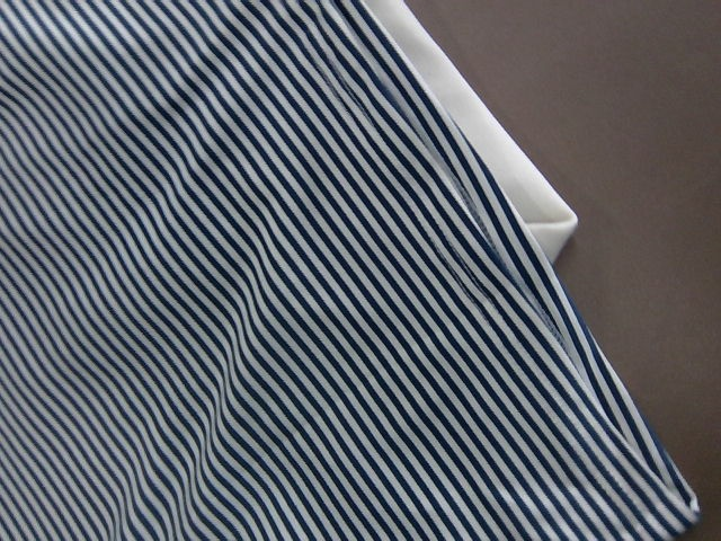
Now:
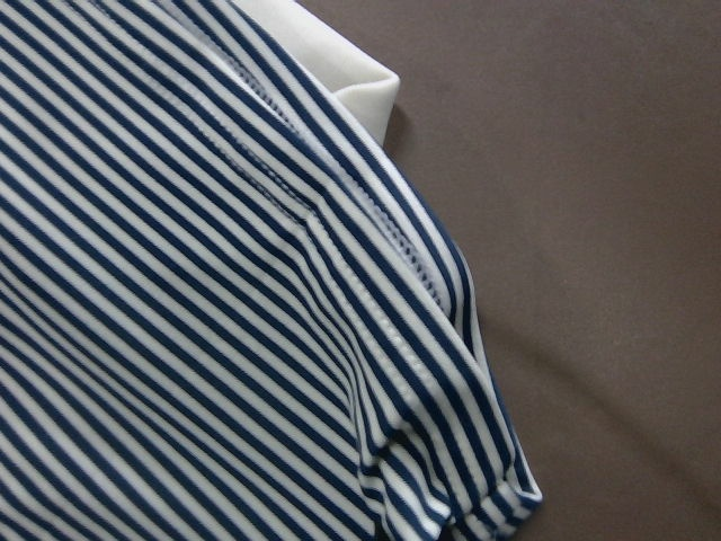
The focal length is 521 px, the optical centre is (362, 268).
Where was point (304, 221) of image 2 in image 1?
[487, 310]
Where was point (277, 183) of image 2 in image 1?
[472, 277]
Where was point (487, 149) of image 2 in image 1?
[635, 279]
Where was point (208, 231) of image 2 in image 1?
[413, 299]
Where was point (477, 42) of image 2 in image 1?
[649, 192]
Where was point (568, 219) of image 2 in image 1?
[685, 347]
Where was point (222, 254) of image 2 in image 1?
[420, 317]
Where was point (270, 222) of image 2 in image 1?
[461, 304]
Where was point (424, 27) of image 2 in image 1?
[609, 172]
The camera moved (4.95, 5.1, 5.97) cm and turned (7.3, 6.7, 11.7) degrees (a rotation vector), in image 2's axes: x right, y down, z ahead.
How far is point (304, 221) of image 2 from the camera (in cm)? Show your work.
In image 1: (487, 310)
Lens distortion: small
With the camera's turn undone = (487, 310) rotated by (-7.3, -6.7, -11.7) degrees = (438, 356)
Disparity in y = 356 - 221 = 135 px
Pixels from centre = 356 - 268 = 88 px
Depth = (focal length * move down - pixels from centre * move ahead) / disparity = (521 * 5.1 - 88 * 5.97) / 135 = (2657.1 - 525.36) / 135 = 2131.74 / 135 = 15.8 cm
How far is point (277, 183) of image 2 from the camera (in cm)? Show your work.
In image 1: (472, 277)
Lens distortion: small
With the camera's turn undone = (472, 277) rotated by (-7.3, -6.7, -11.7) degrees = (417, 327)
Disparity in y = 327 - 183 = 144 px
Pixels from centre = 327 - 268 = 59 px
Depth = (focal length * move down - pixels from centre * move ahead) / disparity = (521 * 5.1 - 59 * 5.97) / 144 = (2657.1 - 352.23) / 144 = 2304.87 / 144 = 16.0 cm
